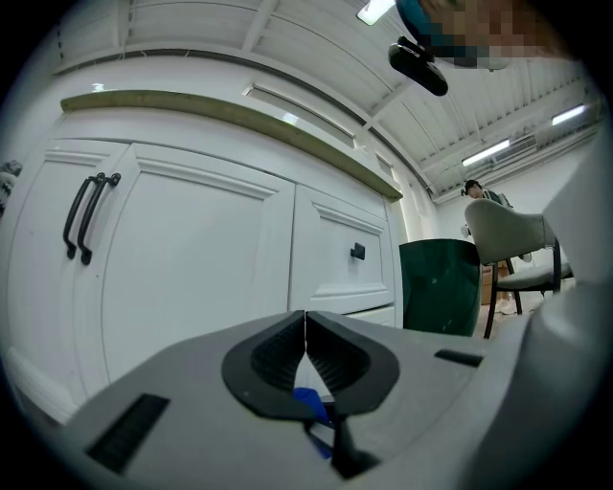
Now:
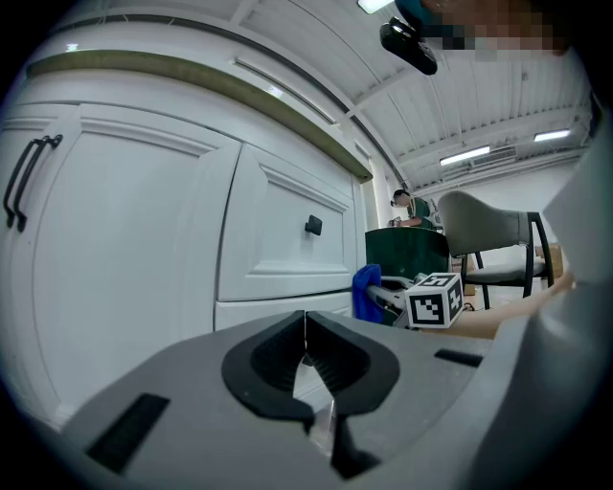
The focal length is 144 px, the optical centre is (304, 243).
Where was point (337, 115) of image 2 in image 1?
[355, 128]
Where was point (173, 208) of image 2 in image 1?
[249, 247]
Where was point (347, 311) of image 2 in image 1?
[387, 325]
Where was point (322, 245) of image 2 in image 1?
[365, 267]
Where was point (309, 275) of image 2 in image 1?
[357, 295]
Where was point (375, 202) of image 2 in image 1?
[402, 213]
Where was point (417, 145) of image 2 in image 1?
[437, 149]
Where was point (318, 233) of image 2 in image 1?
[362, 257]
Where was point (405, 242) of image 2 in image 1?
[435, 253]
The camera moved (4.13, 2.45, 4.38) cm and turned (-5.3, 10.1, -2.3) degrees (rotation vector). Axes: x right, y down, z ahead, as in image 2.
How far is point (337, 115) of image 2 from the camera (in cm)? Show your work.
Same point in image 1: (355, 128)
Lens distortion: too large to triangulate
Depth ≈ 168.2 cm
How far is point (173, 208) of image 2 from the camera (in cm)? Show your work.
Same point in image 1: (249, 247)
Lens distortion: too large to triangulate
Depth ≈ 12.8 cm
